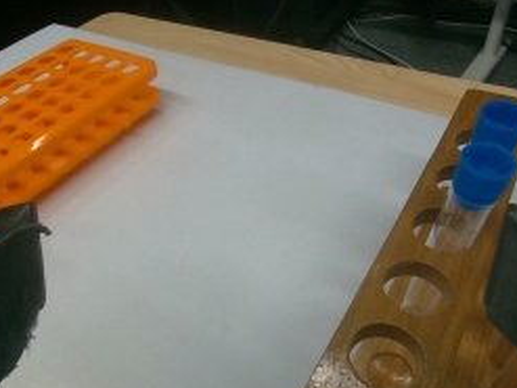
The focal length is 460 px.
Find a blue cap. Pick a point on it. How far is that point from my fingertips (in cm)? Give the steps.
Where the fingertips would meet: at (252, 221), depth ~ 11.2 cm
Blue cap: at (486, 168), depth ~ 14.4 cm
Ahead = object depth - fingertip depth = 14.4 - 11.2 = 3.2 cm
Right of the fingertips ~ 7.7 cm
Down from the fingertips ~ -1.5 cm
Total distance = sqrt(ahead**2 + right**2 + down**2) = sqrt(3.2**2 + 7.7**2 + (-1.5)**2) = 8.5 cm
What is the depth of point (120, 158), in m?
0.38
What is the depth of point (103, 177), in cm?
36.1
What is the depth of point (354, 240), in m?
0.28
